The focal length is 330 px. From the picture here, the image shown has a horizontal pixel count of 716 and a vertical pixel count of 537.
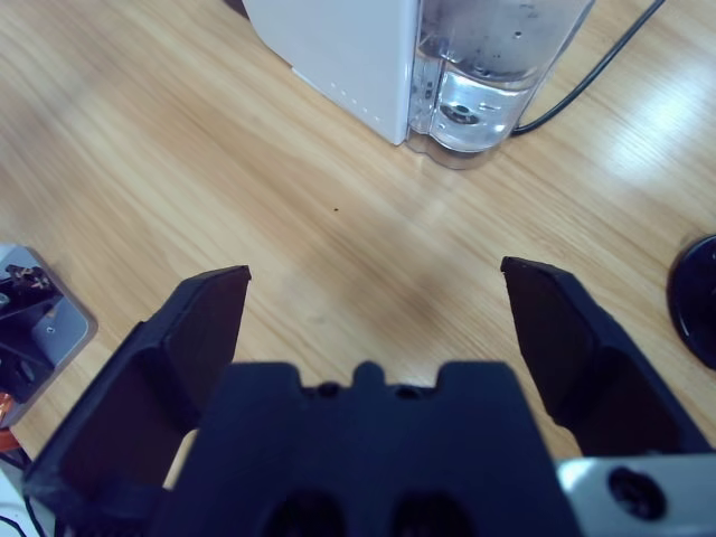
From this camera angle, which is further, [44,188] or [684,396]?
[44,188]

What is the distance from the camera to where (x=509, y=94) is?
0.637ft

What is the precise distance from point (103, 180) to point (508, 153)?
0.349 meters

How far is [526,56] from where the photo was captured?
0.165m

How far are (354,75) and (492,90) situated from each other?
0.337 ft

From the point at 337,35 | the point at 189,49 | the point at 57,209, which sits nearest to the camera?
the point at 337,35

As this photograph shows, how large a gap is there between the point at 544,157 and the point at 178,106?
1.061ft

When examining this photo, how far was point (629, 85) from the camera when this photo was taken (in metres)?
0.282

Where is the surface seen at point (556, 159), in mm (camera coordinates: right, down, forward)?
(155, -103, 272)

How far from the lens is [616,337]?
7.3 centimetres

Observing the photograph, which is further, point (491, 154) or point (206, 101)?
point (206, 101)

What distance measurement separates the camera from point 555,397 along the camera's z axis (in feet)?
0.283

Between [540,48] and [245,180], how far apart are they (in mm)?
226

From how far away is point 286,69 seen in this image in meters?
0.302

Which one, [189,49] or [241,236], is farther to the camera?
[189,49]

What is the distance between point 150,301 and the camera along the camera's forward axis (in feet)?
0.868

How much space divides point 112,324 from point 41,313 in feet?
0.178

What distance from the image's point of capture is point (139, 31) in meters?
0.320

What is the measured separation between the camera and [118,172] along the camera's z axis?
0.950 feet

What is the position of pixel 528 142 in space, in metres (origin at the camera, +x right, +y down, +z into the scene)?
(0.134, -0.119, 0.276)

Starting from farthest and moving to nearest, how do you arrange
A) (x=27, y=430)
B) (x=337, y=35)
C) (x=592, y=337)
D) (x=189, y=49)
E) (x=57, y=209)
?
(x=189, y=49), (x=57, y=209), (x=27, y=430), (x=337, y=35), (x=592, y=337)

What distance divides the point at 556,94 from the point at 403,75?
163 mm

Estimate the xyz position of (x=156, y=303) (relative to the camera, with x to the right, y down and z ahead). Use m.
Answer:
(-0.168, 0.015, 0.264)
